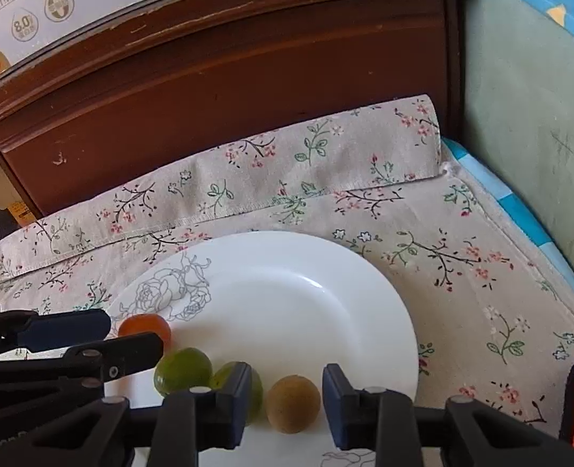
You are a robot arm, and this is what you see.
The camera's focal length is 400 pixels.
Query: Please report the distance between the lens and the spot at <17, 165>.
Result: About 32.7 centimeters.
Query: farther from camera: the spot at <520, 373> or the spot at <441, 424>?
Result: The spot at <520, 373> is farther.
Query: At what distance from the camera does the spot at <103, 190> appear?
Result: 36.0 centimeters, roughly.
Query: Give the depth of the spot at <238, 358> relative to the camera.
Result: 22.3 centimeters from the camera.
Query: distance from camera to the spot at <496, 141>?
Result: Close to 31.0 centimeters.
